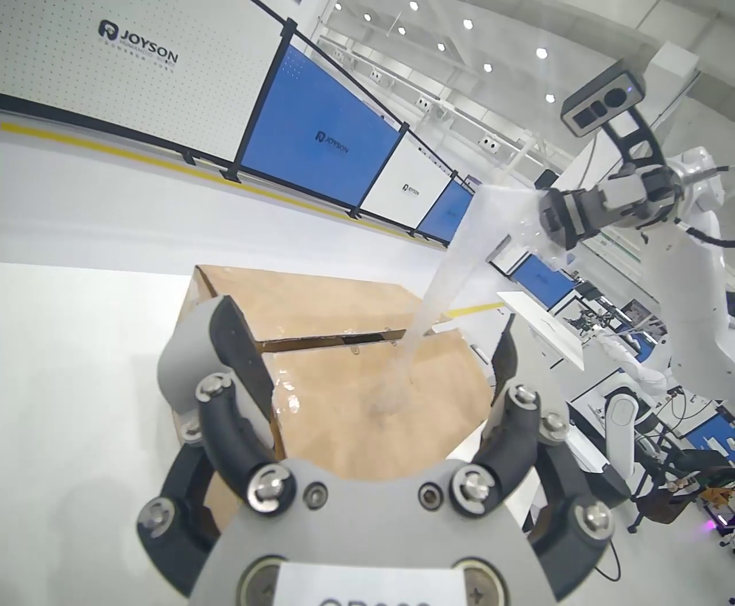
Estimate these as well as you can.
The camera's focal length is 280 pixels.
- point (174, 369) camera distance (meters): 0.08
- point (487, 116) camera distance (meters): 5.84
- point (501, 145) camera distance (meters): 5.87
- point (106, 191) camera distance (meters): 1.29
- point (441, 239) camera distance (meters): 4.96
